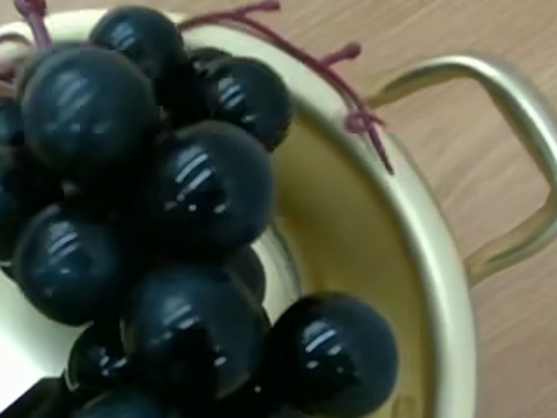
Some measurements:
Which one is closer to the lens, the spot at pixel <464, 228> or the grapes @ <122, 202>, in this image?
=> grapes @ <122, 202>
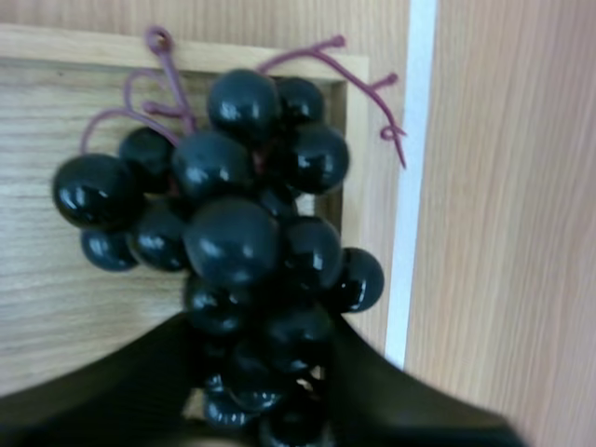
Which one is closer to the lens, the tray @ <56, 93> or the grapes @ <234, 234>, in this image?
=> grapes
